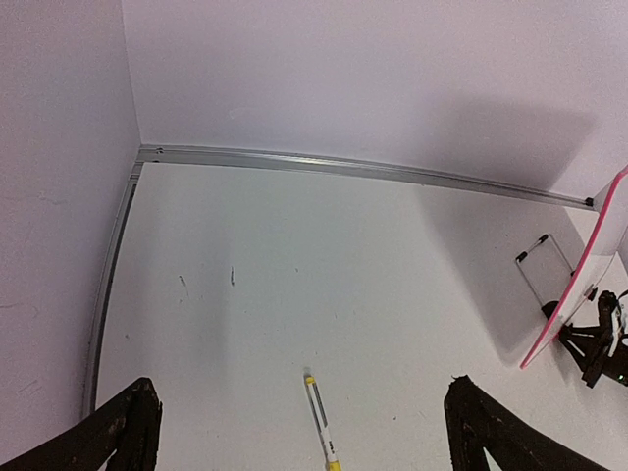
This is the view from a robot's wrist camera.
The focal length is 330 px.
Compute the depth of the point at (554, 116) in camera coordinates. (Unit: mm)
498
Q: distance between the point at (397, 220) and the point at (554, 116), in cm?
40
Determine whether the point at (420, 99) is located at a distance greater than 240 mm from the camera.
Yep.
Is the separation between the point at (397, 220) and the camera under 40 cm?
Nope.
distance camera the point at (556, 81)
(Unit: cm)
44
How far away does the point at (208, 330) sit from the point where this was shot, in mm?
366
